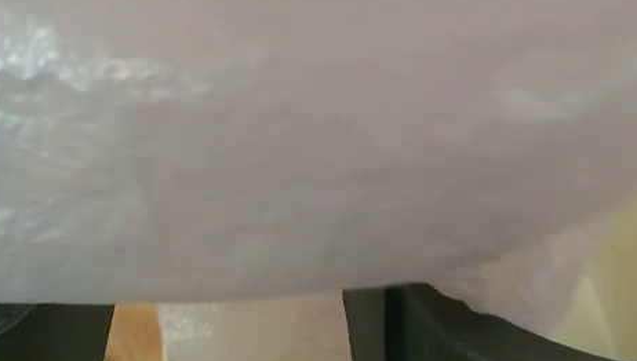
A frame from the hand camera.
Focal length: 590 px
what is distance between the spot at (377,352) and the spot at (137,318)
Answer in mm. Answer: 397
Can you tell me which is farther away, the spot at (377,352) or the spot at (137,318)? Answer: spot at (137,318)
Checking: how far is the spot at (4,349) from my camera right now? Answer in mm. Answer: 77
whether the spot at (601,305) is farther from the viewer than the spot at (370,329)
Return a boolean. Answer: True
